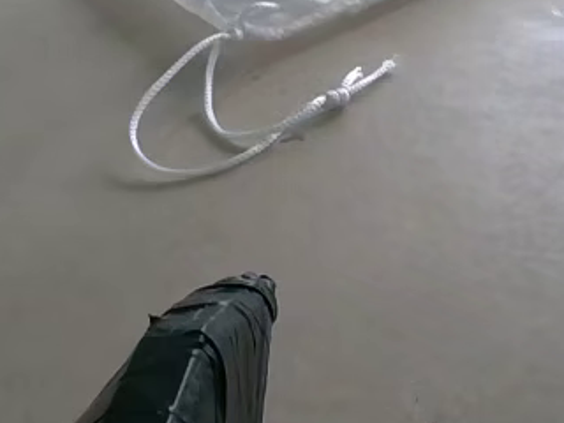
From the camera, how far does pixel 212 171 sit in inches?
9.51

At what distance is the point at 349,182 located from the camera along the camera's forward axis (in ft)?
0.74

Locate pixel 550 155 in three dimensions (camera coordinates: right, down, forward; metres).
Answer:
(0.086, -0.018, 0.218)

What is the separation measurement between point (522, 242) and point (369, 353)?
0.06 meters

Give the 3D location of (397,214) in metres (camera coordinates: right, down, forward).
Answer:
(0.035, 0.001, 0.209)

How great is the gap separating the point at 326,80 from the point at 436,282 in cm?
12.3

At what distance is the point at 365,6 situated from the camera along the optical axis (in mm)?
324

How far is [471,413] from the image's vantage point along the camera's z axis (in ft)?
0.49

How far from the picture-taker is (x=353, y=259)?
0.20m

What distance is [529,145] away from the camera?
8.83 inches

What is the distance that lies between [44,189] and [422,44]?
15.8cm

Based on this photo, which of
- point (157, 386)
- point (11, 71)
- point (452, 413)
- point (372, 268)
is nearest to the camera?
point (157, 386)

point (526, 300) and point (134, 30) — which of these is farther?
point (134, 30)

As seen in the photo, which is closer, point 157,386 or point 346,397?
point 157,386

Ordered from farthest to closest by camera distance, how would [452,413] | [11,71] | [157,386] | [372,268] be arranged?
[11,71] > [372,268] > [452,413] > [157,386]

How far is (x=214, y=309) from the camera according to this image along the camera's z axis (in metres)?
0.08

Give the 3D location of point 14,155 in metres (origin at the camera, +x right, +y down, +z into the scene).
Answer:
(-0.096, -0.020, 0.268)

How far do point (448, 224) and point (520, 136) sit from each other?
52 millimetres

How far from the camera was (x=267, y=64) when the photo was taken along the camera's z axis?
0.981 ft

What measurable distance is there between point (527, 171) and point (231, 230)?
0.09 meters

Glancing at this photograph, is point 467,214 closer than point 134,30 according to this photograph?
Yes

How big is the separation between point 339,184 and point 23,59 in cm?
18.5

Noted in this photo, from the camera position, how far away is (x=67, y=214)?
0.767ft
